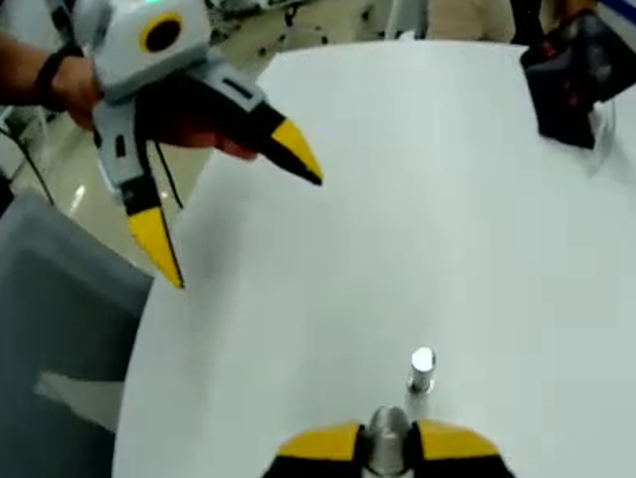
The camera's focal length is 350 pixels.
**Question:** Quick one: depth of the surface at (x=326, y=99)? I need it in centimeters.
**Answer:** 41.9 centimeters

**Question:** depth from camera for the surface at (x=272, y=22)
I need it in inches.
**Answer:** 124.4 inches

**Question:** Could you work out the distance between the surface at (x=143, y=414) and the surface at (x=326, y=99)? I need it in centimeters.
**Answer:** 39.8 centimeters

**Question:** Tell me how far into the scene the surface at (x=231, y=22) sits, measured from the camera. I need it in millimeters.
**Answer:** 3322 millimeters

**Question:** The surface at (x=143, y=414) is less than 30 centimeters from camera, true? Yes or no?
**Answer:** Yes

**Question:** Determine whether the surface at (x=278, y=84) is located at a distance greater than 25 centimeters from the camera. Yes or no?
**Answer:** Yes

